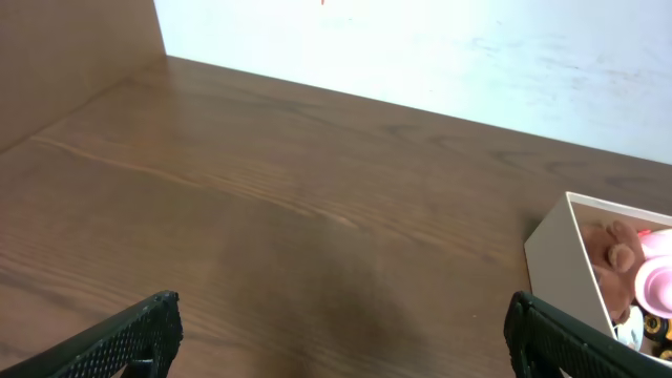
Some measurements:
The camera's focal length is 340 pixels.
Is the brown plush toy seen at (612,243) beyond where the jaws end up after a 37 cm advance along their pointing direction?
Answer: no
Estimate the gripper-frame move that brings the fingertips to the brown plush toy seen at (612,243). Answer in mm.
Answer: right by 284 mm, then down by 131 mm, then forward by 219 mm
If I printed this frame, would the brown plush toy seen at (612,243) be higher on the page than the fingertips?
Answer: yes
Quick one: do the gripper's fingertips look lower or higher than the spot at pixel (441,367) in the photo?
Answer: higher
